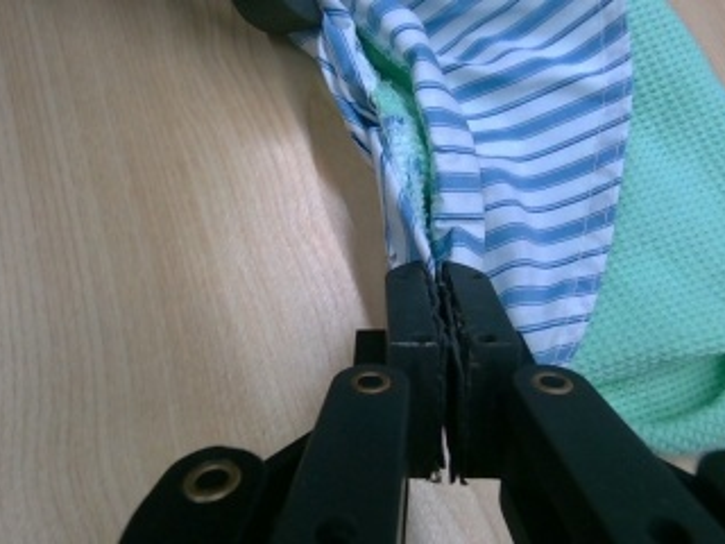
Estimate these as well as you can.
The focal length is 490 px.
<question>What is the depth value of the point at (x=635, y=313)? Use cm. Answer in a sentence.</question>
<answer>The point at (x=635, y=313) has a depth from the camera of 12.4 cm.</answer>
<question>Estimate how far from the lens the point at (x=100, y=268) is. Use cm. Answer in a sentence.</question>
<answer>Measured from the camera, the point at (x=100, y=268) is 11.9 cm away.</answer>
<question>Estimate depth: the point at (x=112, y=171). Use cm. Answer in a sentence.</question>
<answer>The picture puts the point at (x=112, y=171) at a depth of 12.9 cm.</answer>
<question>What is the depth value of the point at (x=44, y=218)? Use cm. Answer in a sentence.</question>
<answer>The camera is separated from the point at (x=44, y=218) by 12.1 cm.</answer>
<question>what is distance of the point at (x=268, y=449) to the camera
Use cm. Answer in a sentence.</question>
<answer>The point at (x=268, y=449) is at a depth of 11.1 cm.</answer>
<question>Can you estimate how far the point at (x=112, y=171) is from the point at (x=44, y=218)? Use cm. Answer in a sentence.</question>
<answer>Measured point to point, the point at (x=44, y=218) and the point at (x=112, y=171) are 1.9 cm apart.</answer>
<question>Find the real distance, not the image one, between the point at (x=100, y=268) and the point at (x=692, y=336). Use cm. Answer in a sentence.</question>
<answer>The distance of the point at (x=100, y=268) from the point at (x=692, y=336) is about 14.9 cm.</answer>
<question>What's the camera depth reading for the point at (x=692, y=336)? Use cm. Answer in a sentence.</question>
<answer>In this image, the depth of the point at (x=692, y=336) is roughly 12.3 cm.</answer>
